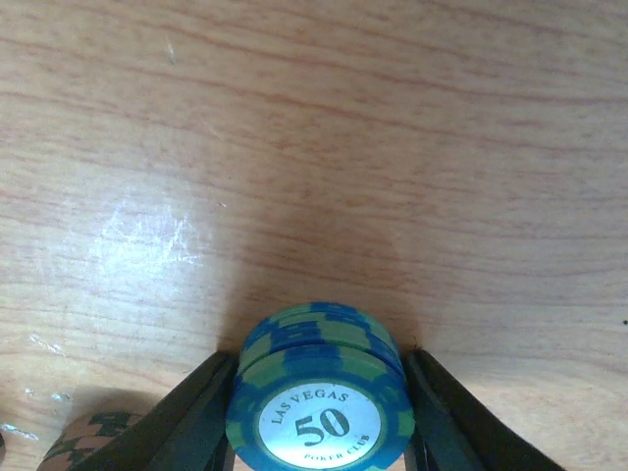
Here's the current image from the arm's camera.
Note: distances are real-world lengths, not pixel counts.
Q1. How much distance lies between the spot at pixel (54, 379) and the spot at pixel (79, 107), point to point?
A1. roughly 2.8 inches

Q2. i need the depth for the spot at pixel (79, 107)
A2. roughly 2.7 inches

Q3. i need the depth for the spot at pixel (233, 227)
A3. roughly 3.1 inches

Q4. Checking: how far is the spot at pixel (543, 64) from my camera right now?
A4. roughly 2.6 inches

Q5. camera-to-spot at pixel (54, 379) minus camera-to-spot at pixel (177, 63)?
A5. roughly 1.2 inches

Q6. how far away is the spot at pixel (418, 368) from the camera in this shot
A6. roughly 3.2 inches

